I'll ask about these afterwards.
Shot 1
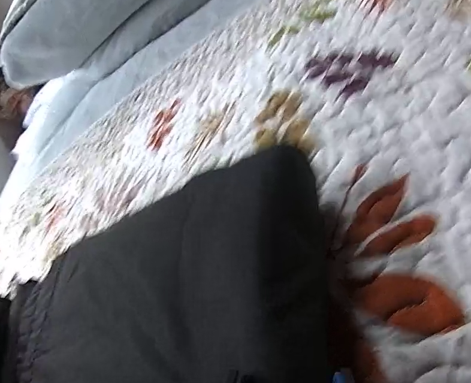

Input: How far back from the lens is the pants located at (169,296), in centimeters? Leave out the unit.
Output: 16.7
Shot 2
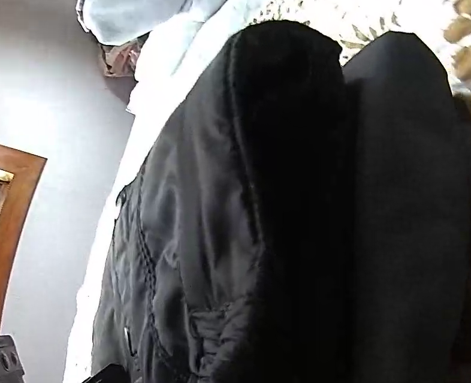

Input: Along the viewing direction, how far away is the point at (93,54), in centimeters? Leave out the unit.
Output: 212.6
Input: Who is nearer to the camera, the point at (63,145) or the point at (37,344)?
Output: point at (37,344)
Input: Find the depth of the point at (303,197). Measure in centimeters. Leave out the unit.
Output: 9.4
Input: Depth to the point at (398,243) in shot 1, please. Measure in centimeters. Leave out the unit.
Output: 16.3
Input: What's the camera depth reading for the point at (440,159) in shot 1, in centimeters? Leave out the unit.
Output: 17.6
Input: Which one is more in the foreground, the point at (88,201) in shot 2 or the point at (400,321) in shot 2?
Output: point at (400,321) in shot 2
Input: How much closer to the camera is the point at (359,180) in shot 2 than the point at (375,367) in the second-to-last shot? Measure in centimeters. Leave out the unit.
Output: 3.4
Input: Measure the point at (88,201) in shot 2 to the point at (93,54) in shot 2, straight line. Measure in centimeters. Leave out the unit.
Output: 100.8
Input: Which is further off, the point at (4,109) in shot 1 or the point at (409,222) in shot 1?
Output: point at (4,109) in shot 1
